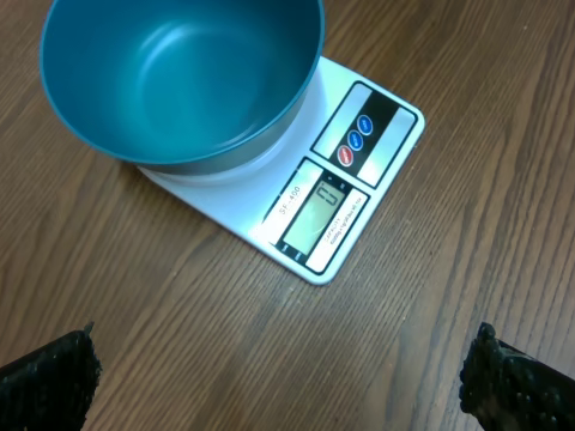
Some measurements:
- sideways offset of the round teal bowl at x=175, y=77 from fingertips: left 0.08 meters
- the display fingertip range: 0.19 meters
- axial distance tip to the scale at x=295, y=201: 0.18 meters
- the round teal bowl above/below tool axis (wrist cam): up 0.04 meters
- lens-to-round teal bowl distance: 0.29 meters
